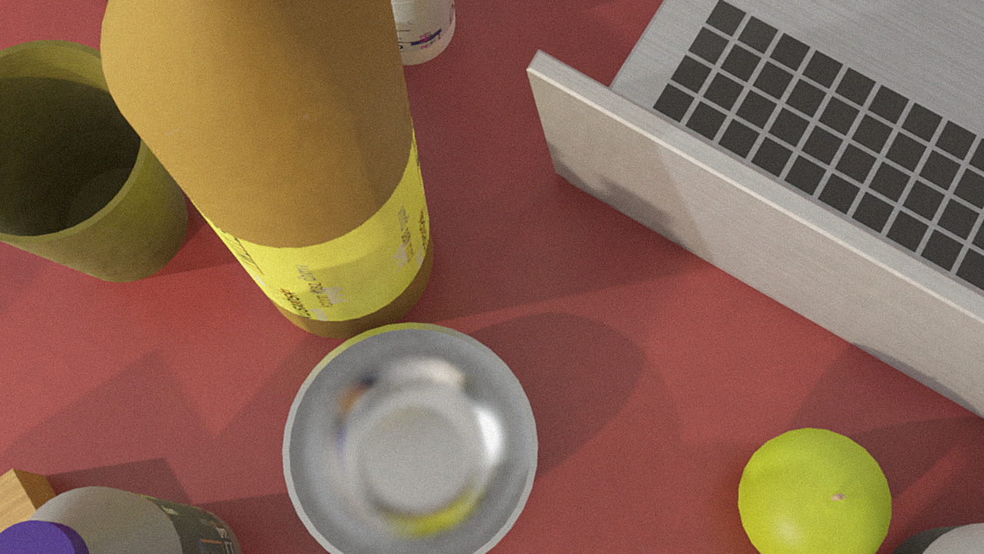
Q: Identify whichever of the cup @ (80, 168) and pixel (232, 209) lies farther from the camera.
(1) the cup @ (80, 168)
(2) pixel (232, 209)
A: 1
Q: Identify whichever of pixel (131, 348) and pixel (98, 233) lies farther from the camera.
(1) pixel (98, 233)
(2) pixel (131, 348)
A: 2
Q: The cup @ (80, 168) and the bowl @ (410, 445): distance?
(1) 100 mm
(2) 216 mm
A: 2
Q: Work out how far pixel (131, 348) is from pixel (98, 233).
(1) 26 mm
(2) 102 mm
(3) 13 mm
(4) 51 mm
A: 2
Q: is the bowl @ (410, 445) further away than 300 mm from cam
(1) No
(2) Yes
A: 2
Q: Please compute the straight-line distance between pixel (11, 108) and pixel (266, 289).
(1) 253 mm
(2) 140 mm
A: 2
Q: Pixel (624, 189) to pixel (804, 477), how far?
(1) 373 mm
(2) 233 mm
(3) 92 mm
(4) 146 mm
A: 4
